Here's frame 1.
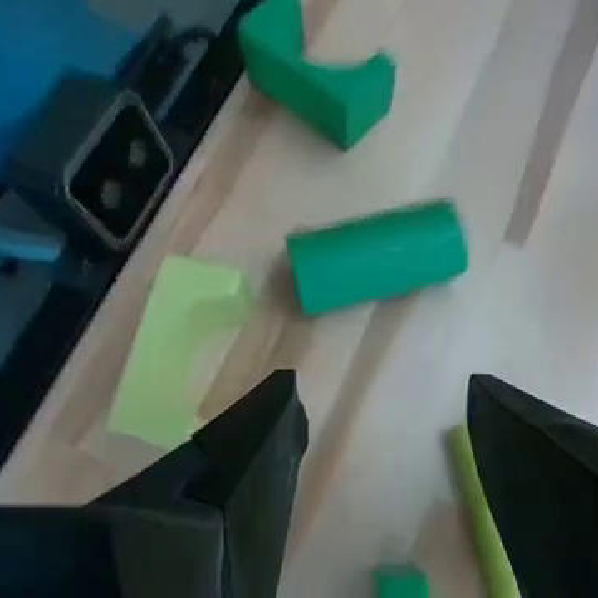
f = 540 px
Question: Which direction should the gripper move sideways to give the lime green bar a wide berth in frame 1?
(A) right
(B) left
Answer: A

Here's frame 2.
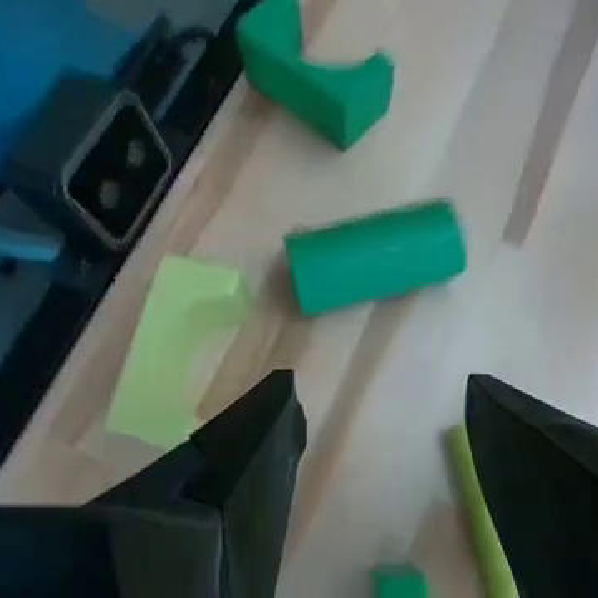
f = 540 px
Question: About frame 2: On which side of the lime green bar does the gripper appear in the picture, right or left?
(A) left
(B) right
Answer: B

